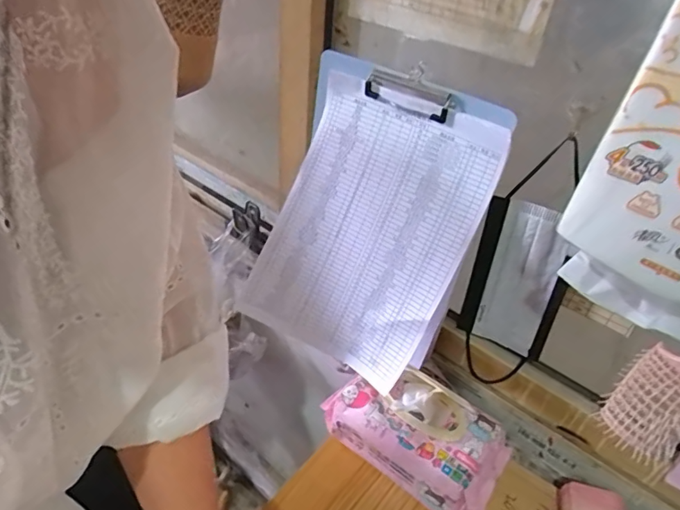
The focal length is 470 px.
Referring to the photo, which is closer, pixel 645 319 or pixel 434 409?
pixel 645 319

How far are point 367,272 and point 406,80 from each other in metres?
0.206

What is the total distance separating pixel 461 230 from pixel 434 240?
2.9cm

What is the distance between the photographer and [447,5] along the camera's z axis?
430 mm

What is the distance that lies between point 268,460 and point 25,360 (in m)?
0.955

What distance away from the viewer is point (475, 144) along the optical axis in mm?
449

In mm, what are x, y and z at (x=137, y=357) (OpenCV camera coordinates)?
(-121, 62, 282)

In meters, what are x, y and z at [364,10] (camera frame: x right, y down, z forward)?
(0.025, -0.251, 0.485)

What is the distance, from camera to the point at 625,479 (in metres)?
0.500

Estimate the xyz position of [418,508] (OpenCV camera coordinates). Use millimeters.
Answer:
(85, 274, 511)

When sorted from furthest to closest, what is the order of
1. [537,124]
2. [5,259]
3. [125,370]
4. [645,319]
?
[537,124]
[645,319]
[125,370]
[5,259]

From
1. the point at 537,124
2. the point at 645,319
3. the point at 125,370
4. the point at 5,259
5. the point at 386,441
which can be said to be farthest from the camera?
the point at 386,441

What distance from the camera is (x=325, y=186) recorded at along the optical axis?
1.767 feet

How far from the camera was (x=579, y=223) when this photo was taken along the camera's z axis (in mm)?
324

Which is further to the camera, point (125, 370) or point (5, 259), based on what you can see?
point (125, 370)

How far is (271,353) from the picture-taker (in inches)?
31.21

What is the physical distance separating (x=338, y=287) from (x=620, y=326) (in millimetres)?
290

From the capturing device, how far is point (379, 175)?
0.510 metres

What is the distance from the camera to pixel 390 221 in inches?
20.20

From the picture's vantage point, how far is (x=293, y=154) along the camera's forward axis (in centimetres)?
60.4

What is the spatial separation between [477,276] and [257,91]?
44.8 cm

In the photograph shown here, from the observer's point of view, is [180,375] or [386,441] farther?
[386,441]

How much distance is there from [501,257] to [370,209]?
148mm
